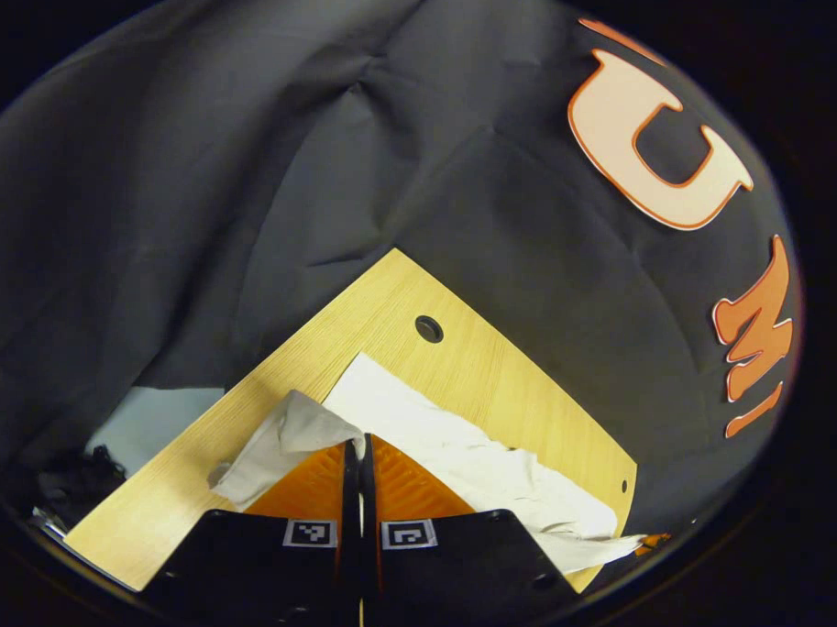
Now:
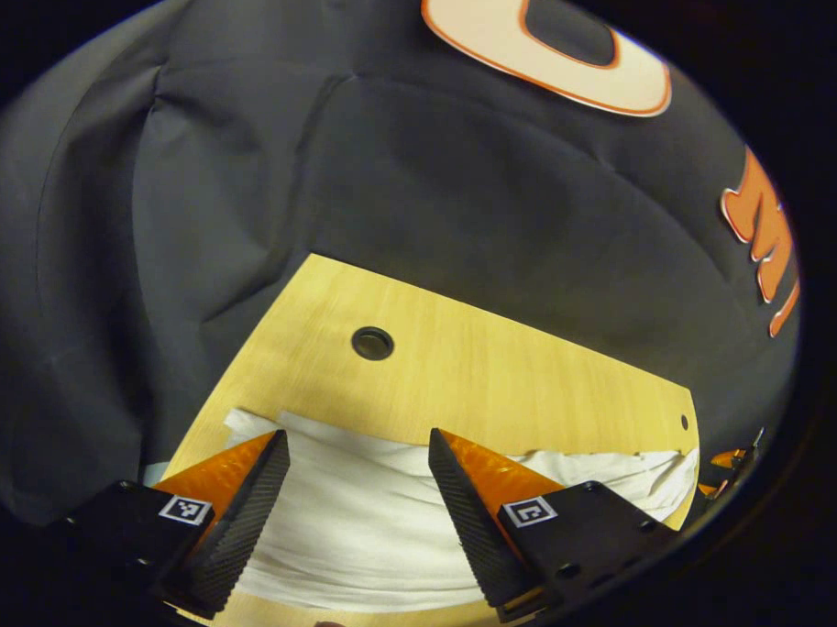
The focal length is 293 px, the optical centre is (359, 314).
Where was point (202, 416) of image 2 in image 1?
[297, 335]
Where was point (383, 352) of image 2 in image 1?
[434, 338]
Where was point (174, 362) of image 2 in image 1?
[246, 294]
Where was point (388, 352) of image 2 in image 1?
[437, 339]
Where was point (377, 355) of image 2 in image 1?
[430, 338]
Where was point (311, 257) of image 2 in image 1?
[394, 250]
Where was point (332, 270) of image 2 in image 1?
[409, 266]
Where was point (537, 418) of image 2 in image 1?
[522, 425]
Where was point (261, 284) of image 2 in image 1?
[355, 256]
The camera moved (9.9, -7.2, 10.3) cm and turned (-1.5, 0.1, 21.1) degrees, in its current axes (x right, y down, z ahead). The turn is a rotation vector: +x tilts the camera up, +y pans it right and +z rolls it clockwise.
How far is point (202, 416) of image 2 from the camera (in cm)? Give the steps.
Match in image 1: (297, 335)
Lens distortion: too large to triangulate
Depth by eye ~ 25.3 cm
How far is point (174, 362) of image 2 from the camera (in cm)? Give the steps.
Match in image 1: (246, 294)
Lens distortion: too large to triangulate
Depth by eye ~ 43.2 cm
